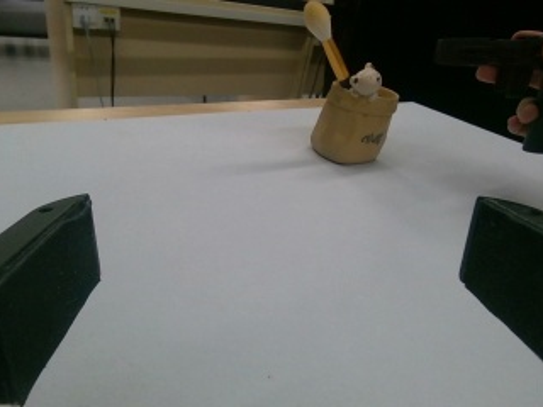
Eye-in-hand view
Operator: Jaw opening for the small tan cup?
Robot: roughly 7.5 cm
